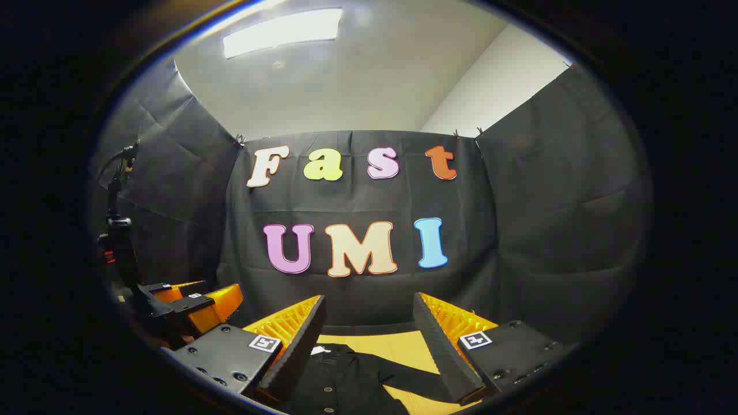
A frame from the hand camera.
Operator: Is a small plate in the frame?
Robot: no
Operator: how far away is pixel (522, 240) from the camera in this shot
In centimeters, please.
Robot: 79.4
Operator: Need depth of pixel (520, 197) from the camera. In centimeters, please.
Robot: 82.3
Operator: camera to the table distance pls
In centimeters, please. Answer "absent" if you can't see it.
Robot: 59.1
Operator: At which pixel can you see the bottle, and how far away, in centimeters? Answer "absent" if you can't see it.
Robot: absent
